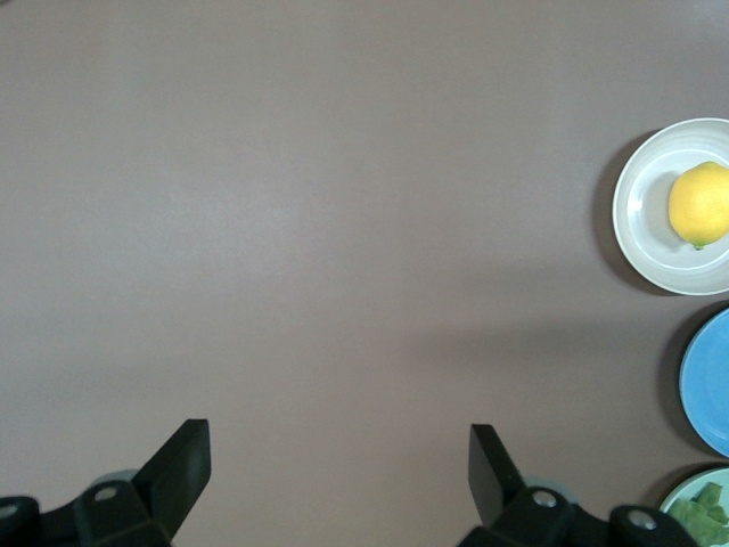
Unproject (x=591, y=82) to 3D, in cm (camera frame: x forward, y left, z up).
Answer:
(50.8, -26.0, 22.7)

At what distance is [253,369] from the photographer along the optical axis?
0.541 meters

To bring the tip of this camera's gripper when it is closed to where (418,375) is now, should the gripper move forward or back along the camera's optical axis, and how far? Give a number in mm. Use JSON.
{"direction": "forward", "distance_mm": 373}

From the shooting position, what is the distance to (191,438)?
0.455 ft

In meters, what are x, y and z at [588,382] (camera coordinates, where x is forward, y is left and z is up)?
(0.532, -0.267, -0.126)

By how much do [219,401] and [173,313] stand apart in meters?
0.122

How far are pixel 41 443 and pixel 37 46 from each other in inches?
19.11

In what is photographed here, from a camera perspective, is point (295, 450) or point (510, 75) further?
point (295, 450)

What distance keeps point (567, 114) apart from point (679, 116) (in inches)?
5.08

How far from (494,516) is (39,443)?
642 mm

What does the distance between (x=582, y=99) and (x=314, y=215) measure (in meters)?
0.341

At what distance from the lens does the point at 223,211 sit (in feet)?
1.737

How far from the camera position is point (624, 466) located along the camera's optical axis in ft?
1.764

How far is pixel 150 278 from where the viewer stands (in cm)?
53.7

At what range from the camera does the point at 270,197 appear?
0.527m

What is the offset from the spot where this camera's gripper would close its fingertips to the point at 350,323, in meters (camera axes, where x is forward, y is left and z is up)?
(0.370, 0.011, 0.008)

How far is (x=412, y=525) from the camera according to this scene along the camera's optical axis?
549 millimetres

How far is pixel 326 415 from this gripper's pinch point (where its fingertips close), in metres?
0.395

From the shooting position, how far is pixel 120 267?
0.536 m

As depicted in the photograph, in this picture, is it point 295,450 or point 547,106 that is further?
point 295,450

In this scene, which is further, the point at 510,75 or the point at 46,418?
the point at 46,418

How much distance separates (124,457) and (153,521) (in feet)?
1.802

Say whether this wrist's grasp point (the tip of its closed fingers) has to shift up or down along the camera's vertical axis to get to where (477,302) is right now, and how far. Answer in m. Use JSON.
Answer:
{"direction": "up", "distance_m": 0.033}

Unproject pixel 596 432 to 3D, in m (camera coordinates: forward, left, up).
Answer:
(0.536, -0.279, -0.188)

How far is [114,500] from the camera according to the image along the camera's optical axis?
0.106m
